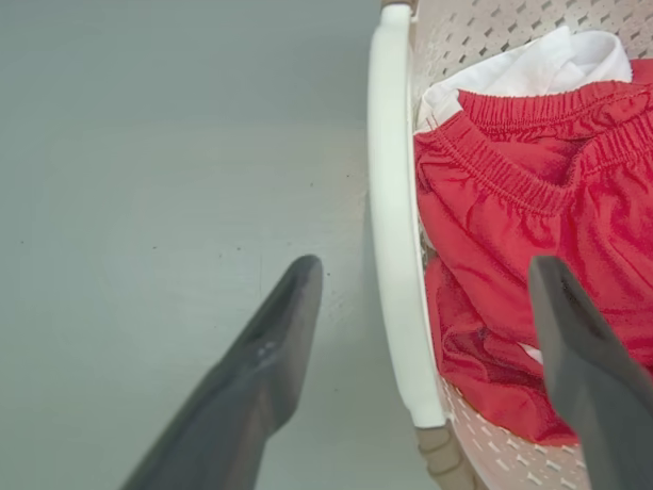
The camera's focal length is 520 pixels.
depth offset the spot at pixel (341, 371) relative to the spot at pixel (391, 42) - 6 in
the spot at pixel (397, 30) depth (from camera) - 5 in
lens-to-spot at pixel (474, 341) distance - 9 in
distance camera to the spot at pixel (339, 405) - 11 in
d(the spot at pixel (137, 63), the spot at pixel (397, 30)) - 8 in
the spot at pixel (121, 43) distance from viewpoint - 12 in
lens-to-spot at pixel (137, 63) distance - 12 in
